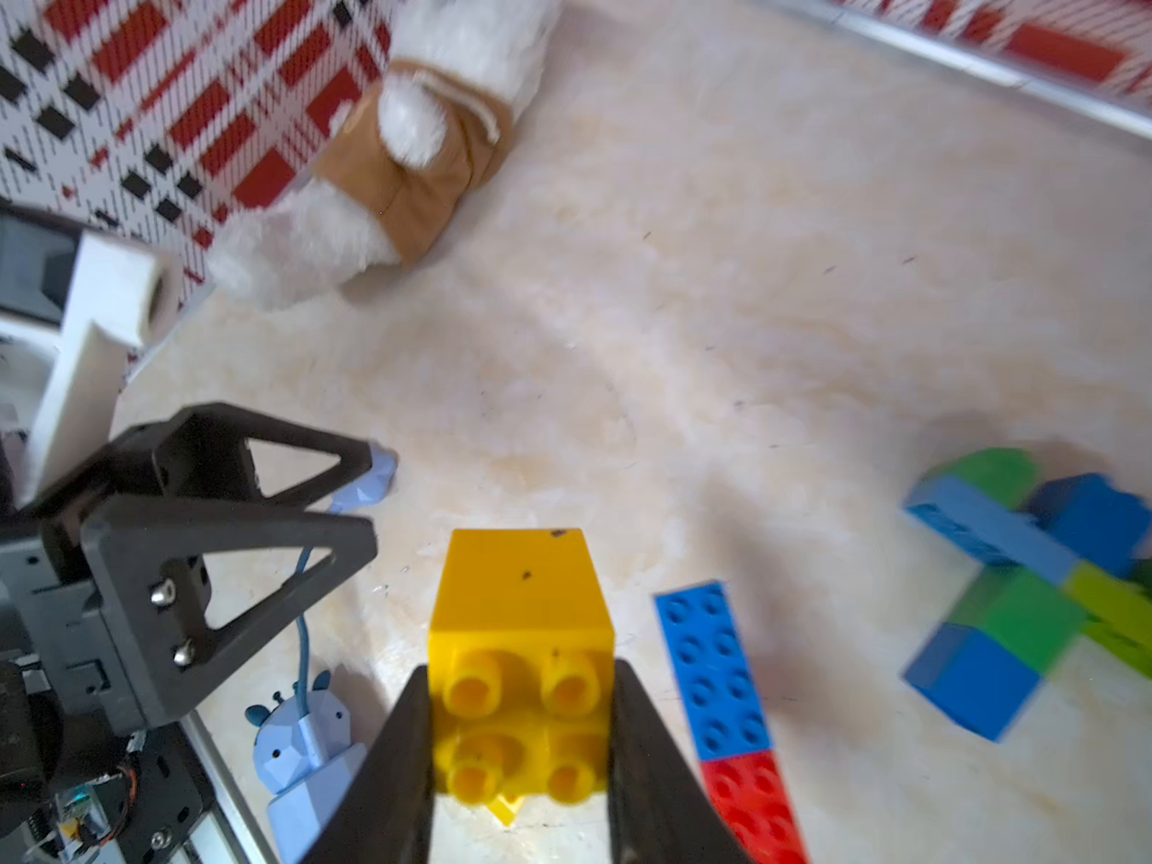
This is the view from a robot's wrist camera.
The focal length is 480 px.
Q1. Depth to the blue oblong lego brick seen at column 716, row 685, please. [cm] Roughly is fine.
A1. 21 cm

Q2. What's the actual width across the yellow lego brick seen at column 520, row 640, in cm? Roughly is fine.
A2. 3 cm

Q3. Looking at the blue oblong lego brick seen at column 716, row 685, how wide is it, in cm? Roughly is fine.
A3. 3 cm

